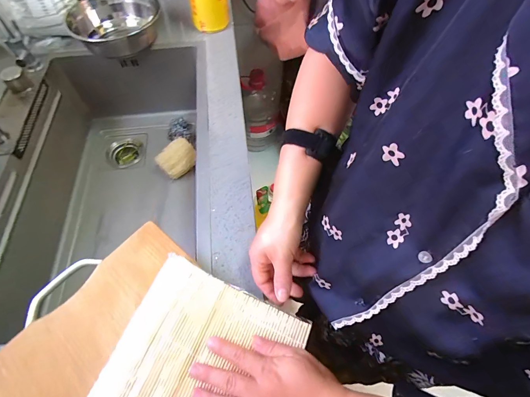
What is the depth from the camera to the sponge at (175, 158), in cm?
72.9
